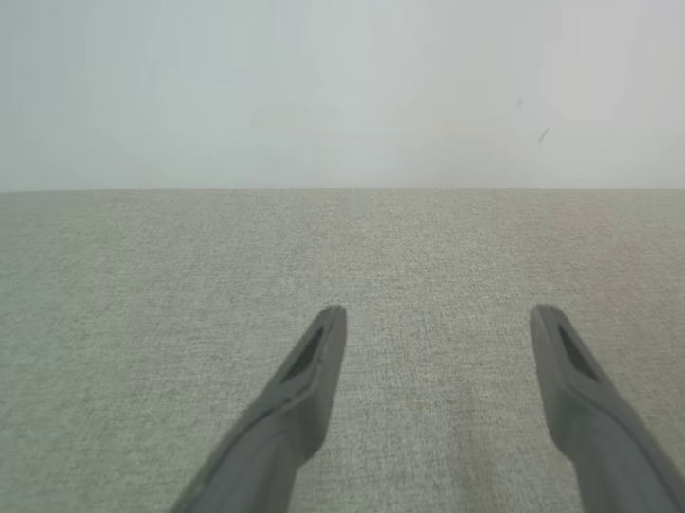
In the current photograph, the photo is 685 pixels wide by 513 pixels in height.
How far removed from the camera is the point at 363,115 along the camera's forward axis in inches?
19.40

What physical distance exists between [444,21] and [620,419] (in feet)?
1.526

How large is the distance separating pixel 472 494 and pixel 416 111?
0.428 m

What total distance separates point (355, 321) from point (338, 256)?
58 mm

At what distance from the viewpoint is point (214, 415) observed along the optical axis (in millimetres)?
161

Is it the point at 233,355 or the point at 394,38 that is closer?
the point at 233,355

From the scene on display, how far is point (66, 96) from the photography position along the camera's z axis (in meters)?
0.485

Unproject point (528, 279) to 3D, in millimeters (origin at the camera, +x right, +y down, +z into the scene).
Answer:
(94, 11, 222)

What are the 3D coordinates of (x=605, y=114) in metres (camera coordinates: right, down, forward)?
(0.295, -0.163, 0.485)

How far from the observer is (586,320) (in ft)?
0.629

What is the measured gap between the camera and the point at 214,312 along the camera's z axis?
0.209 metres

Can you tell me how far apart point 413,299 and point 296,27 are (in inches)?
13.64

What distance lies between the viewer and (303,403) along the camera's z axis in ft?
0.268

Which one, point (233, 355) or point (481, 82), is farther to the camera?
point (481, 82)

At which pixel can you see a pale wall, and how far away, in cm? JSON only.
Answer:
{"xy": [394, 70], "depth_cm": 47.2}

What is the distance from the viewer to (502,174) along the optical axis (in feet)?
1.702

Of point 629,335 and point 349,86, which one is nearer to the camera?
point 629,335

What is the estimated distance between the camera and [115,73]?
1.563 ft
